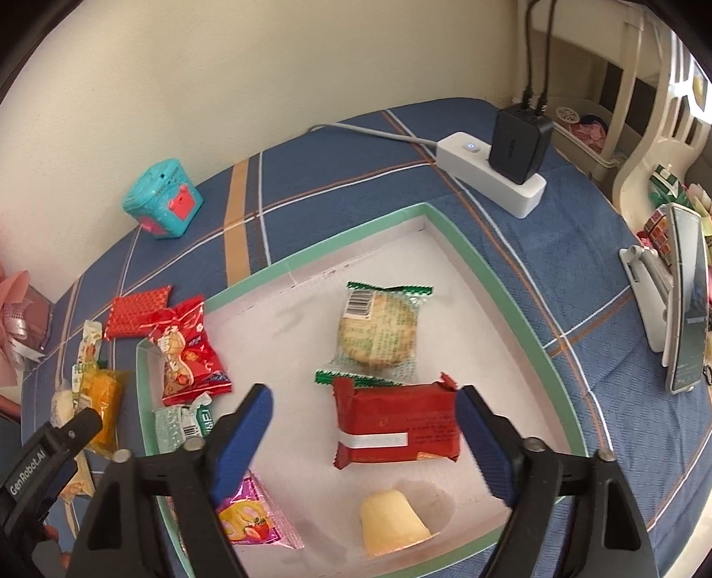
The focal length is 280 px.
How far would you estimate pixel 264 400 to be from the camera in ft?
0.317

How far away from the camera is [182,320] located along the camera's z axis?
0.611 feet

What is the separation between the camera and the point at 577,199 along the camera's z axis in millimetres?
229

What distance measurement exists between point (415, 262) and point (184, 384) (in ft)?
0.670

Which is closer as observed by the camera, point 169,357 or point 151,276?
point 169,357

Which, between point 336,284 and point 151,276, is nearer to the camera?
point 336,284

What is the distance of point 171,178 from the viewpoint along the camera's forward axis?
0.873 feet

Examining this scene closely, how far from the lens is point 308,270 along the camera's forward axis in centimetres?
22.3

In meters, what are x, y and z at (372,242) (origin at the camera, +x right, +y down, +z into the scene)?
(0.013, -0.038, 0.225)

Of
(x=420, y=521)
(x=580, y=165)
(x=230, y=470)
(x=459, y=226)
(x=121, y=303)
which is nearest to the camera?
(x=230, y=470)

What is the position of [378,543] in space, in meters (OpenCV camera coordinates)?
(0.012, 0.133, 0.101)

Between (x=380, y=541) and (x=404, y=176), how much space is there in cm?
30.7

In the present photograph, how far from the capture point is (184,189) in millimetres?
292

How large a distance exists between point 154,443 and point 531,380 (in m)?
0.294

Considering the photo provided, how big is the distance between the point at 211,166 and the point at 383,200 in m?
0.285

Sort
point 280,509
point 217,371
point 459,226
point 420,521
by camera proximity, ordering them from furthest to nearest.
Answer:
point 459,226 > point 217,371 > point 280,509 > point 420,521

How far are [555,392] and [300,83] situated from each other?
438mm

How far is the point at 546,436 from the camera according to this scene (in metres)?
0.135

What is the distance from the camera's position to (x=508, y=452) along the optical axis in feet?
0.196

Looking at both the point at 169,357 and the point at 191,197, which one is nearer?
the point at 169,357

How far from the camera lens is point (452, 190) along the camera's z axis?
0.256 m

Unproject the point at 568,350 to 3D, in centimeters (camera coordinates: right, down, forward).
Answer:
(15.5, 4.1, 15.7)

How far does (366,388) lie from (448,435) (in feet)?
0.179
